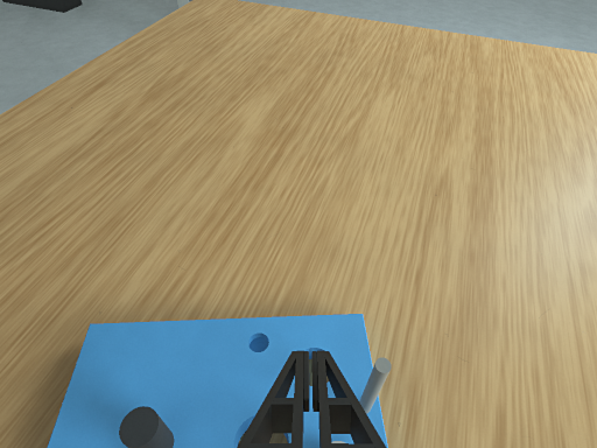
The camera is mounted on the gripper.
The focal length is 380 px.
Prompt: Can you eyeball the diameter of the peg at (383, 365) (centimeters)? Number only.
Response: 0.6

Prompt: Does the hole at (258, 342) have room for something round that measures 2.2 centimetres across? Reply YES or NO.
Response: NO

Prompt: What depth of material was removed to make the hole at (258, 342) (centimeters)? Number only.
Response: 0.5

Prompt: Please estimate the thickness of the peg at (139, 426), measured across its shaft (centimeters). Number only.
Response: 1.5

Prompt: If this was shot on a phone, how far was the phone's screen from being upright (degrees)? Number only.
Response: 47

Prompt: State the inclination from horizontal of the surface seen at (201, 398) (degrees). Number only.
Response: 0

